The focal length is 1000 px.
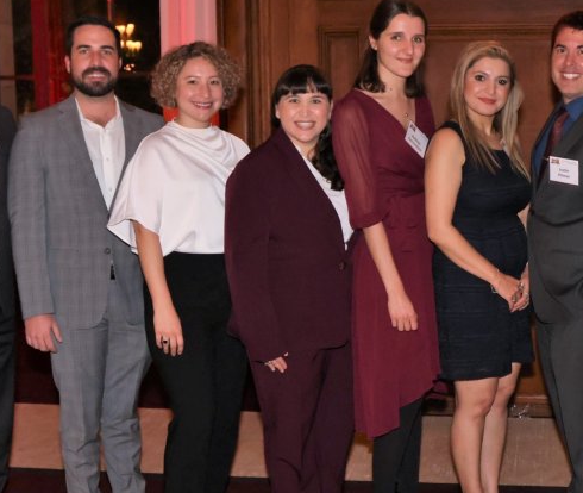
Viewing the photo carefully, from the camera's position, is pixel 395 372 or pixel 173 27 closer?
pixel 395 372

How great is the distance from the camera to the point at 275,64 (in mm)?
5051

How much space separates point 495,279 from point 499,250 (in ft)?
0.33

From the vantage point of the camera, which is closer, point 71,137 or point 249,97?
point 71,137

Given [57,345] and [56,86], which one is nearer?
[57,345]

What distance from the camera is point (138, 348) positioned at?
3111 mm

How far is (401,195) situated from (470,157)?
0.23 m

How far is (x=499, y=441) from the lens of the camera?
315cm

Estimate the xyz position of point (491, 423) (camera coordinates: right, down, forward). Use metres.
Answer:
(0.63, 0.56, 3.13)

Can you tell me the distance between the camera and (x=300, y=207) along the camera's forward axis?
2.83 m

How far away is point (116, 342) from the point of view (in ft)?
10.2

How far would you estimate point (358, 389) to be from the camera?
9.68ft

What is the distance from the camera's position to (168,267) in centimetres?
290

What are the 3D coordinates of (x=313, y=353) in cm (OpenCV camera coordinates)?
(6, 31, 289)

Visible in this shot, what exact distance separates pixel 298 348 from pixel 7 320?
902mm

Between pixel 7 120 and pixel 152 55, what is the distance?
2.84 m

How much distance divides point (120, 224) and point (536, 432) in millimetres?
2346

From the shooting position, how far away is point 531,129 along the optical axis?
485 centimetres

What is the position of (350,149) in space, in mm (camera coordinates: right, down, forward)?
(168, -276, 2839)

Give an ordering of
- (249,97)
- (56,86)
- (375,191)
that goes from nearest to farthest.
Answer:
1. (375,191)
2. (249,97)
3. (56,86)

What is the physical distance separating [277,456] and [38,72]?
3.93 meters

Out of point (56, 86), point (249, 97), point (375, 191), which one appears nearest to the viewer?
point (375, 191)

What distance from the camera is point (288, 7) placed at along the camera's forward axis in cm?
500
